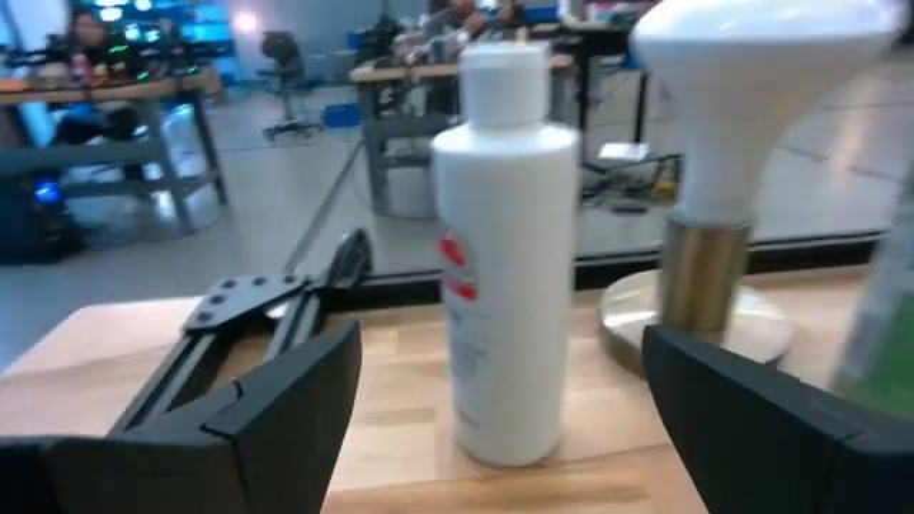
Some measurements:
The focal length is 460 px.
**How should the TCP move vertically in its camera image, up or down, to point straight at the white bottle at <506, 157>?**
up

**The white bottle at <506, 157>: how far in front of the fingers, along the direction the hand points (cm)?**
~4.4 centimetres

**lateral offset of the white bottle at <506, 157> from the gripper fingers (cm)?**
0.3 centimetres to the right

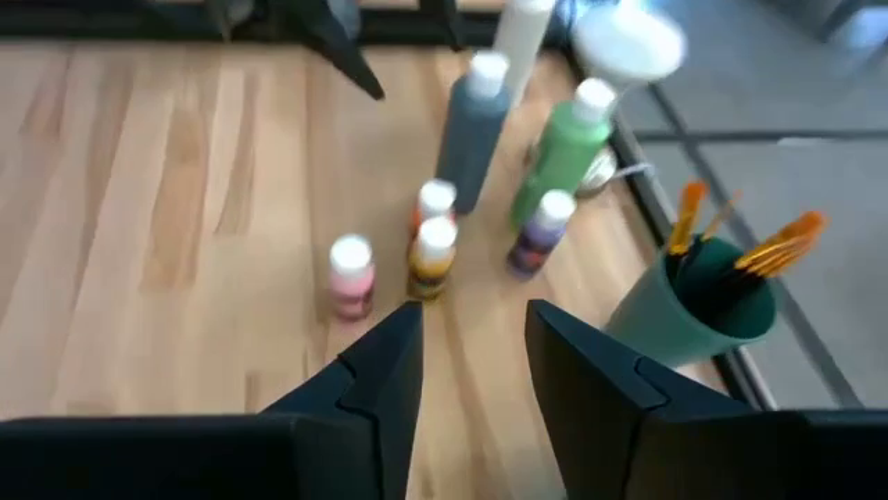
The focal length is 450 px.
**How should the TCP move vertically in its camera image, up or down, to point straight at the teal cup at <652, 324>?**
down

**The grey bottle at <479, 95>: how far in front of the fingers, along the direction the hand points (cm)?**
~27.2 centimetres

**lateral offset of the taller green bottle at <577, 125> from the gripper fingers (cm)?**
9.5 centimetres to the right

